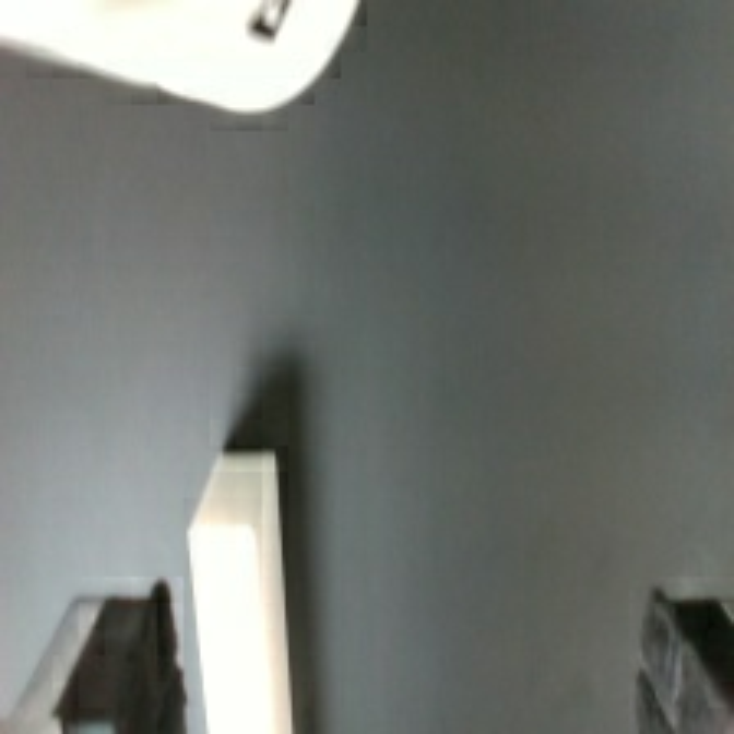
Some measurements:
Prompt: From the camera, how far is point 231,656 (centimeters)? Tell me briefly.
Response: I'd say 17 cm.

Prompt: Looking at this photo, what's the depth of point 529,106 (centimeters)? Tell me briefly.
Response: 16 cm or so.

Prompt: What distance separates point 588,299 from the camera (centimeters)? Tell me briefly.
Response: It's about 17 cm away.

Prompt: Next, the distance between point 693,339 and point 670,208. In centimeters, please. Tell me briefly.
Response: Roughly 3 cm in a straight line.

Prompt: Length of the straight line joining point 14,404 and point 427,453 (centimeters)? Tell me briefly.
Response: It comes to 15 cm.

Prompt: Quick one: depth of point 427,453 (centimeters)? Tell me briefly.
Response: The camera is 19 cm from point 427,453.

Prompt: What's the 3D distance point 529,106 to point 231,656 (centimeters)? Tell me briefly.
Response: Approximately 14 cm.

